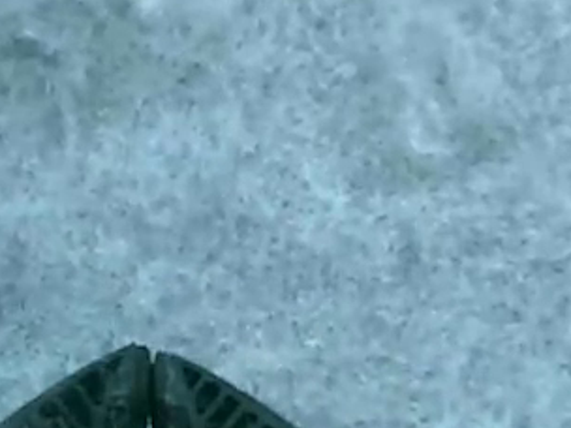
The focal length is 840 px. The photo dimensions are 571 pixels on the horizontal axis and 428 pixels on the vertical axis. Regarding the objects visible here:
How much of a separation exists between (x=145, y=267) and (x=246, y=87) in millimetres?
35

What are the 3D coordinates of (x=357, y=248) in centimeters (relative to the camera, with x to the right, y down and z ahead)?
(1.2, 0.6, 14.0)

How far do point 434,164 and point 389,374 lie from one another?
0.035m

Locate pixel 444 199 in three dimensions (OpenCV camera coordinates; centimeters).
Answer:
(2.6, -0.2, 14.1)

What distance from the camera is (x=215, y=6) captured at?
0.478 feet

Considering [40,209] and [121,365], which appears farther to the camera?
[40,209]

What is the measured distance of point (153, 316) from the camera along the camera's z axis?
13.8cm

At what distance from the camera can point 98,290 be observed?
0.138 metres

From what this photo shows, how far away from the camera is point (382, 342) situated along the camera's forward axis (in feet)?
0.452

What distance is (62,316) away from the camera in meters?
0.138

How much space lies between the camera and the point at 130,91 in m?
0.143

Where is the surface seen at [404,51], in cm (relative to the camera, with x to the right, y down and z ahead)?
(2.0, -2.7, 14.5)

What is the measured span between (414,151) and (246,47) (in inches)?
1.31

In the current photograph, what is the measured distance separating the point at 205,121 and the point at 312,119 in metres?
0.018

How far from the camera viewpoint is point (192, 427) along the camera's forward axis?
0.354 feet

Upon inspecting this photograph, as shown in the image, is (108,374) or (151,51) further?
(151,51)

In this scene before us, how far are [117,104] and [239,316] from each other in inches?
1.64

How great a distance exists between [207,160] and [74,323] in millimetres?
35

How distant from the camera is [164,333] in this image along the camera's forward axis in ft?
0.450

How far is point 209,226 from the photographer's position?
0.140m
